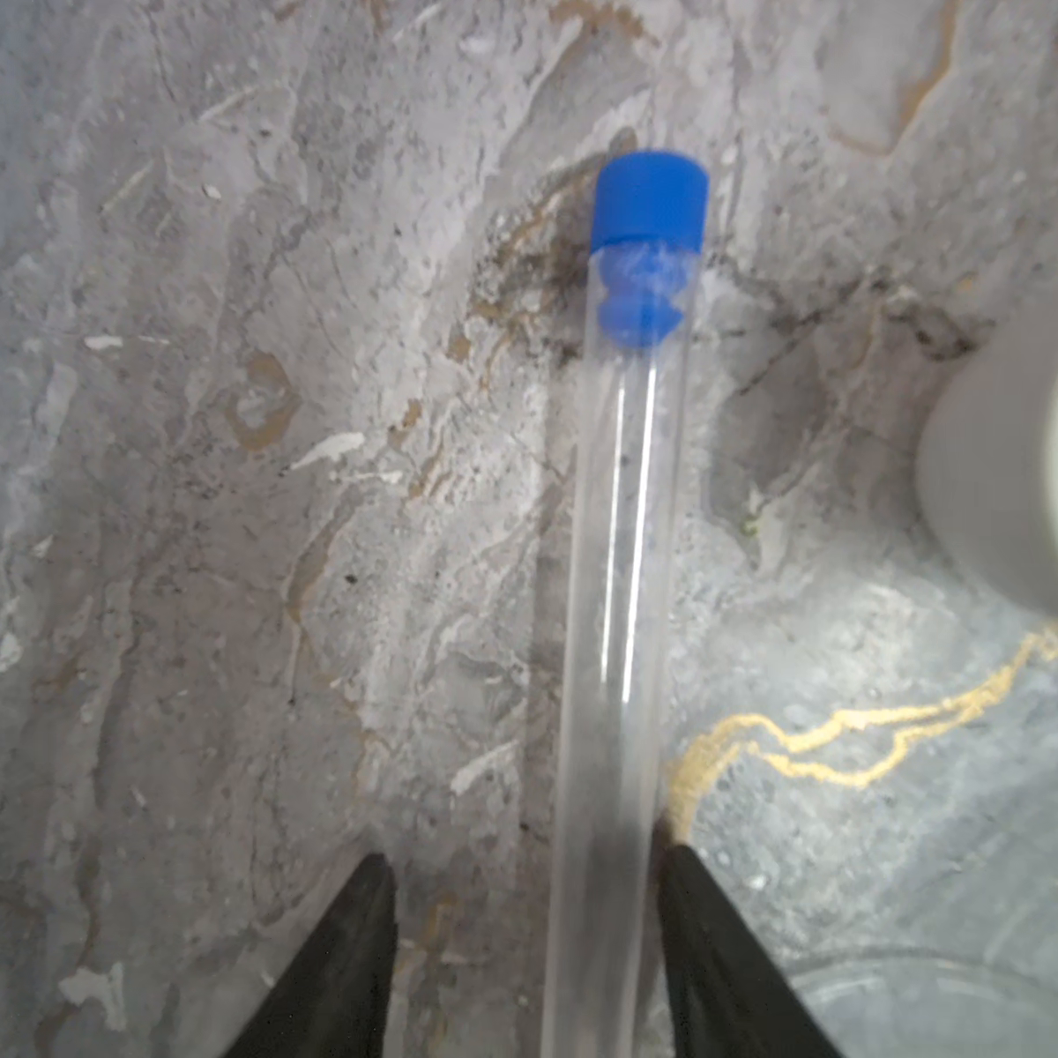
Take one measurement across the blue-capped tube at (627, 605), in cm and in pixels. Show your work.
Real span: about 1.5 cm
Edges: (567, 601), (664, 609)
Span in pixels = sqrt((664 - 567)^2 + (609 - 601)^2) = 97 px
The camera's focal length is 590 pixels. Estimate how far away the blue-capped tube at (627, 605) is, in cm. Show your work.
Distance from the camera = focal length * real span / span in pixels = 590 * 1.5 / 97 = 9.1 cm
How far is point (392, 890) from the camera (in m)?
0.10
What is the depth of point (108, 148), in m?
0.10
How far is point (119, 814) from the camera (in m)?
0.10
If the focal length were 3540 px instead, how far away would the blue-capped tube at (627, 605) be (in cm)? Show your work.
Distance from the camera = focal length * real span / span in pixels = 3540 * 1.5 / 97 = 54.7 cm
